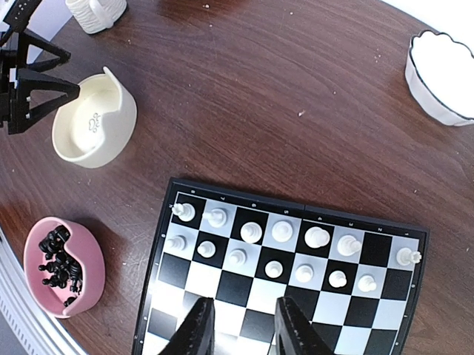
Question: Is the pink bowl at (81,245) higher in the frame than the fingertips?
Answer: Yes

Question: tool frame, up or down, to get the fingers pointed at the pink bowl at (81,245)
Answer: down

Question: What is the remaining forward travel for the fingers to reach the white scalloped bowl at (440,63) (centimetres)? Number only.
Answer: 22.7

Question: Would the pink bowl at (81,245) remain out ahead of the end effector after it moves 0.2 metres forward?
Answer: No

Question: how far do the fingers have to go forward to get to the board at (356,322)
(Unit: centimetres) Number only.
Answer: 6.1

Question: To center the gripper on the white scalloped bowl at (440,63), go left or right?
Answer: right

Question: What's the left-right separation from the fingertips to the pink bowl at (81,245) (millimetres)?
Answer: 180 left

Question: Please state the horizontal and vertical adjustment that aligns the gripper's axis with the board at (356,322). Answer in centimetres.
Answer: 11.0 right / 12.1 down

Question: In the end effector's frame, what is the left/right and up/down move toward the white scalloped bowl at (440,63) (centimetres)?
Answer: 27.4 right / 13.1 up

